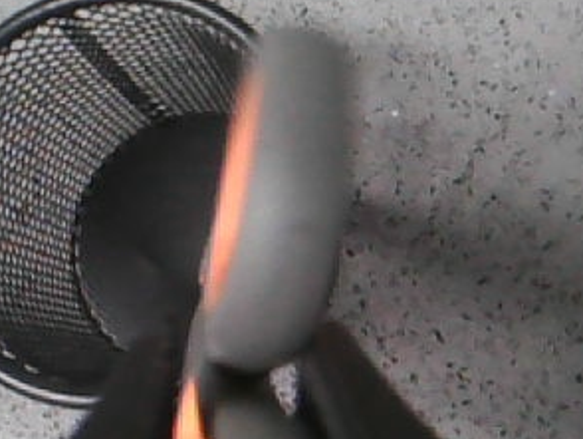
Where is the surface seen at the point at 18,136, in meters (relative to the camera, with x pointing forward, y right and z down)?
(0.232, -0.066, -0.020)

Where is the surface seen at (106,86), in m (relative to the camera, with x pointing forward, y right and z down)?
(0.246, -0.048, -0.034)

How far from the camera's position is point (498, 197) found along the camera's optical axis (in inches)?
11.00

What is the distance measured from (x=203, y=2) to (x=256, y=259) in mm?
130

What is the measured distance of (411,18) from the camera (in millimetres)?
292

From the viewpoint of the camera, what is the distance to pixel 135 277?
0.926 ft

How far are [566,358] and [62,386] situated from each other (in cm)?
14.2

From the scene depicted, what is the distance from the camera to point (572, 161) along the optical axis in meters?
0.28

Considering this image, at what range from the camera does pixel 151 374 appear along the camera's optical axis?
3.97 inches

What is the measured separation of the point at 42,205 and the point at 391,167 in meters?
0.10

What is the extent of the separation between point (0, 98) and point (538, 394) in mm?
160

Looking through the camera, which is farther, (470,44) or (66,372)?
(470,44)

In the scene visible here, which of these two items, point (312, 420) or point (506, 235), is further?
point (506, 235)

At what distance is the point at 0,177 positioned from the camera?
0.760 ft

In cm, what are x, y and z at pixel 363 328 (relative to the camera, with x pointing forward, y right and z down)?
(27.8, 2.0, 3.0)

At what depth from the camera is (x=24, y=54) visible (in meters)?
0.21

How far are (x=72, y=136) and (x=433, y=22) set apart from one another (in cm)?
11.3

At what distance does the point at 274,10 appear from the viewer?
0.30 m

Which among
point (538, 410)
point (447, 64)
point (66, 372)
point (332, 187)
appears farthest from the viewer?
point (447, 64)

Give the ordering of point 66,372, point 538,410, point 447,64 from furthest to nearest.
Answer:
point 447,64 > point 538,410 > point 66,372

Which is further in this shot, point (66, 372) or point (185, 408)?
point (66, 372)

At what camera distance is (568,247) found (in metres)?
0.28

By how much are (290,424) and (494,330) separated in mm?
190
